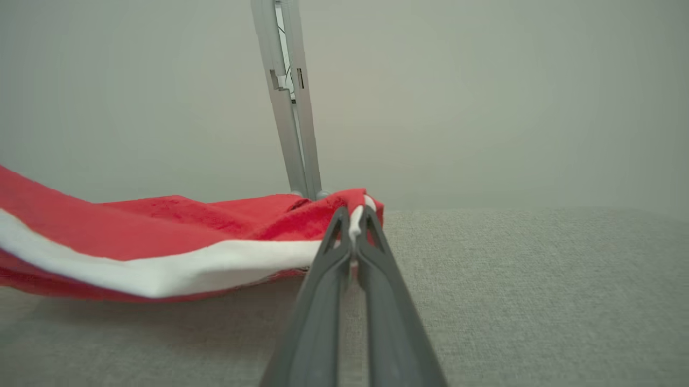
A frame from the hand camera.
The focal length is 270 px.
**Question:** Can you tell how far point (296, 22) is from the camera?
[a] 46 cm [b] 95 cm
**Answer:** a

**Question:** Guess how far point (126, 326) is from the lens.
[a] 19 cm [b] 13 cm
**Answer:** a

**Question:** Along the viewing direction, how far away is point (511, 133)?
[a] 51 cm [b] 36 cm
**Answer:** a

